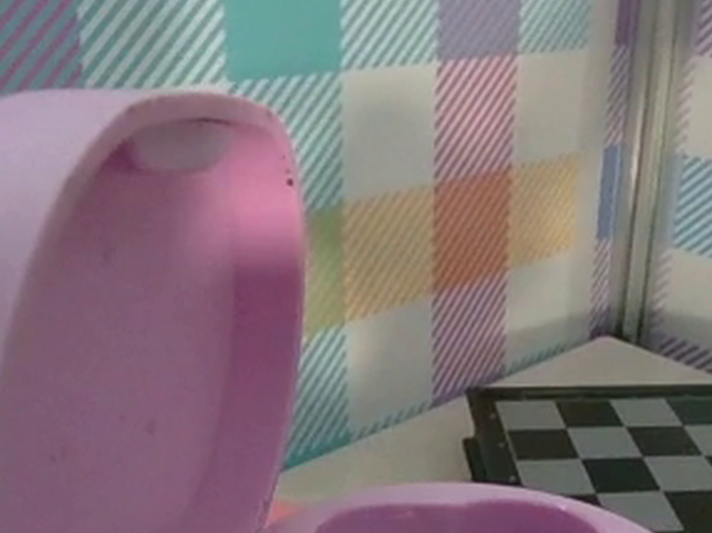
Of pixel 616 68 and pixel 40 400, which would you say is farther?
pixel 616 68

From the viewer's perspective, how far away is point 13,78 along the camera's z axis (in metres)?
0.512

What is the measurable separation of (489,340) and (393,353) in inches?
4.50

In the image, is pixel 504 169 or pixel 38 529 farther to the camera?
pixel 504 169

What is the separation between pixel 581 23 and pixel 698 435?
1.191 feet

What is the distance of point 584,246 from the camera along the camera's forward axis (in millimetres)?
881

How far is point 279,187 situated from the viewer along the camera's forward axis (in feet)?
0.283

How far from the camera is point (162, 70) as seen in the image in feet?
1.851

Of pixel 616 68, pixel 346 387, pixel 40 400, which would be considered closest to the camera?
pixel 40 400

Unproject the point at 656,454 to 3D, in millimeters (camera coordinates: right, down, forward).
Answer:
(188, 118, 590)

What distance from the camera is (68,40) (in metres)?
0.525

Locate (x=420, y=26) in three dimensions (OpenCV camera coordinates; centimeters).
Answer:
(4.6, -16.6, 68.4)

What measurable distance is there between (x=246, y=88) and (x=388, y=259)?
17.6 cm

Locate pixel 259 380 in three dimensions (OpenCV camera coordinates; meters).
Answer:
(-0.009, 0.011, 0.093)

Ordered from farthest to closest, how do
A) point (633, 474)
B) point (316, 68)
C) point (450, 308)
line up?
point (450, 308)
point (316, 68)
point (633, 474)

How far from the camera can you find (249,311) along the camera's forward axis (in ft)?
0.305

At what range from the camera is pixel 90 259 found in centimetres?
6.9

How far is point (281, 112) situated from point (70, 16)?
145mm

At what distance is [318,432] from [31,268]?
0.670 m

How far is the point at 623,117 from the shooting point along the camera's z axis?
87.0 cm

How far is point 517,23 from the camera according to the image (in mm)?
748

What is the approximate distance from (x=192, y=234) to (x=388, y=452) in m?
0.616

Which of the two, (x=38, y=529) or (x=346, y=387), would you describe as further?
(x=346, y=387)
